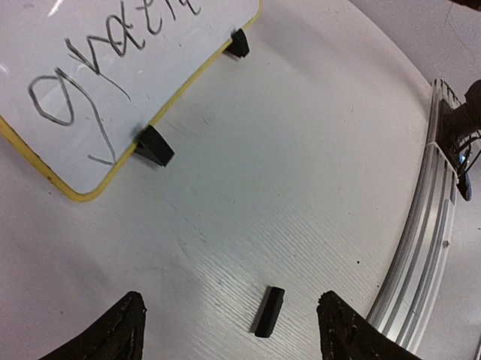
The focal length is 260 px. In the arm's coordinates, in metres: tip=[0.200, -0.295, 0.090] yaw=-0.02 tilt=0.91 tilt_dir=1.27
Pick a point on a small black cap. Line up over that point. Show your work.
Small black cap: pixel (270, 310)
Going straight down, the gripper lands at: (192, 293)
Gap right in the image ≈ 0.058 m
Gap up in the image ≈ -0.014 m
Image right, in the arm's axes = (cos(yaw), sin(yaw)) = (cos(-0.02), sin(-0.02)) = (1.000, -0.020)
Image up, in the arm's axes = (-sin(yaw), cos(yaw)) = (0.020, 1.000)
Move = gap right × image right + gap up × image up = 0.058 × (1.000, -0.020) + (-0.014) × (0.020, 1.000) = (0.058, -0.015) m
New position = tip + move = (0.200, -0.295) + (0.058, -0.015) = (0.258, -0.310) m
Distance to move = √(0.058² + (-0.015)²) = 0.060 m
Lined up already (within 0.02 m)? 0.060 ≥ 0.02, so no
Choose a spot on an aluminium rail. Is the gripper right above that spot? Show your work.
Aluminium rail: pixel (421, 248)
Going straight down, the gripper lands at: (192, 293)
Gap right in the image ≈ 0.276 m
Gap up in the image ≈ 0.028 m
Image right, in the arm's axes = (cos(yaw), sin(yaw)) = (cos(-0.02), sin(-0.02)) = (1.000, -0.020)
Image up, in the arm's axes = (-sin(yaw), cos(yaw)) = (0.020, 1.000)
Move = gap right × image right + gap up × image up = 0.276 × (1.000, -0.020) + 0.028 × (0.020, 1.000) = (0.277, 0.022) m
New position = tip + move = (0.200, -0.295) + (0.277, 0.022) = (0.477, -0.273) m
Distance to move = √(0.277² + 0.022²) = 0.278 m
Lined up (within 0.02 m)? 0.278 ≥ 0.02, so no
